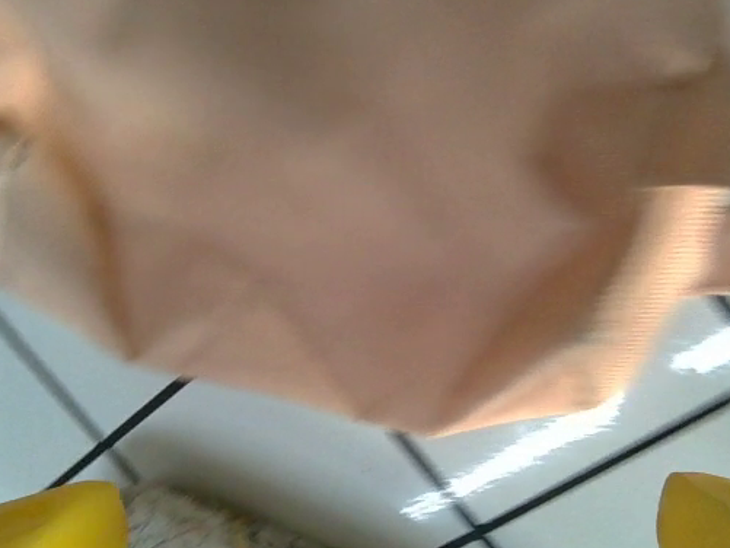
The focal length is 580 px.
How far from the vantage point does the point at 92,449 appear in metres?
0.22

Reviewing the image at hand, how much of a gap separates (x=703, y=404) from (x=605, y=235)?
6.1 cm

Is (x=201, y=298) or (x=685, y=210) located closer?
(x=685, y=210)

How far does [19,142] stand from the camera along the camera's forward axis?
0.16m

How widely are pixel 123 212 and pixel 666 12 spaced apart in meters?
0.15

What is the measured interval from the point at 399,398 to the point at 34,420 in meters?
0.15

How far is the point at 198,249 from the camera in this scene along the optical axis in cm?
16.8

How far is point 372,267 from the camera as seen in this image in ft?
0.50

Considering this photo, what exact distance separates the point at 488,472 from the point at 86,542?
12.6cm

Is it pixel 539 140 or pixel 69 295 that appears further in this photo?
pixel 69 295

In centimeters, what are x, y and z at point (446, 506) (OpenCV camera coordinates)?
(2.7, 7.6, 18.5)

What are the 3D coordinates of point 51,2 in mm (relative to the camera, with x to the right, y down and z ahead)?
(-77, -67, 144)

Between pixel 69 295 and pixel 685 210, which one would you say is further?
pixel 69 295

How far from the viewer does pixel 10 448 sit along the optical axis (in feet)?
0.75

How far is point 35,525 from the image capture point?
7.4 cm

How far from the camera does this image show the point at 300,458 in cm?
19.4

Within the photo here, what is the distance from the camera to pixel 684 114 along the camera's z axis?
0.13 meters

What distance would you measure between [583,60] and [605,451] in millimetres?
109

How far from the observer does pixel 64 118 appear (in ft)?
0.54

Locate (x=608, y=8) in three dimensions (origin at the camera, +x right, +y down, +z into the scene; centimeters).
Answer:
(5.6, -6.1, 13.3)

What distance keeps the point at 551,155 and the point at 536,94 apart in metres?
0.01
